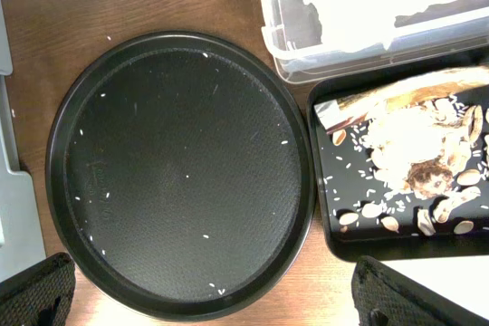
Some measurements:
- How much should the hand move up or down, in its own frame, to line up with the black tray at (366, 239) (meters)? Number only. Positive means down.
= 0.139
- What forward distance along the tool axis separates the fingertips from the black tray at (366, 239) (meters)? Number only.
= 0.187
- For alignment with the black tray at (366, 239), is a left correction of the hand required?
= No
